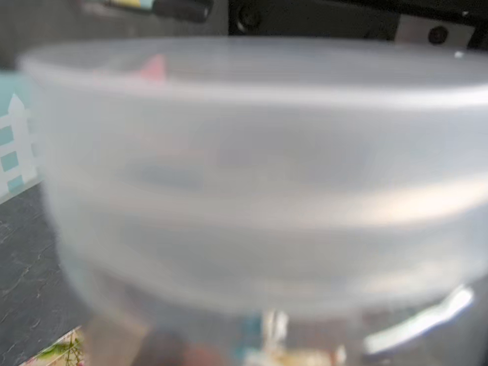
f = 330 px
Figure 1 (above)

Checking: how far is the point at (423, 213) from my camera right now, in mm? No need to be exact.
61 mm.
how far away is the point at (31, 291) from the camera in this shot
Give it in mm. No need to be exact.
498 mm.
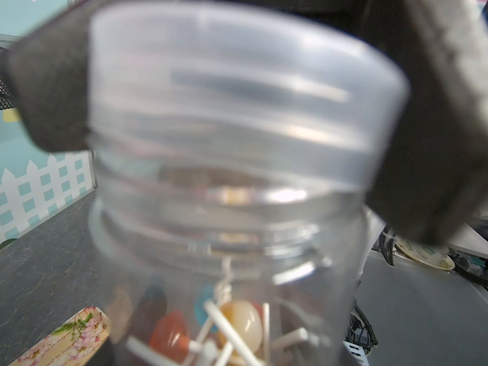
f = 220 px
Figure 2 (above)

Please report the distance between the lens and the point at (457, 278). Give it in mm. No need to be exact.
716 mm.
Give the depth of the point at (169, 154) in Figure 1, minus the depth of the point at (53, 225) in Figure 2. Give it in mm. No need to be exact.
-522 mm.
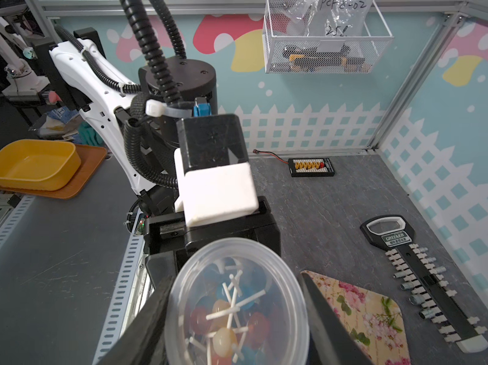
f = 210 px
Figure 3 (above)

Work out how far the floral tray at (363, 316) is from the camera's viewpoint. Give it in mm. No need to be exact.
469 mm.
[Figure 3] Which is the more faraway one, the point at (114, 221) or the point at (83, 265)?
The point at (114, 221).
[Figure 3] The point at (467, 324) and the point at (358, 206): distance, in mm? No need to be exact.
303 mm.
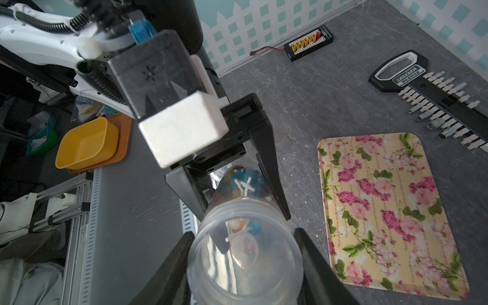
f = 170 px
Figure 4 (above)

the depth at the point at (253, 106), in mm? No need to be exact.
150 mm.
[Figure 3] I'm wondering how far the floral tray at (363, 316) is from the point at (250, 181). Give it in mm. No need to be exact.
524 mm.
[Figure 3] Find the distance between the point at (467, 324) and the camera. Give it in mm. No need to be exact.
466 mm.
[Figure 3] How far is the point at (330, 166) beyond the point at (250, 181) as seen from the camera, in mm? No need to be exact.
628 mm.
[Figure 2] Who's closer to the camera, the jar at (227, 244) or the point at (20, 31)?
The jar at (227, 244).
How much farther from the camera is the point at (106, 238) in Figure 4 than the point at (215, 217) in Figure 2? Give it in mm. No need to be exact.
513 mm.
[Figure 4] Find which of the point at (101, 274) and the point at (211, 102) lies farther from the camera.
The point at (101, 274).
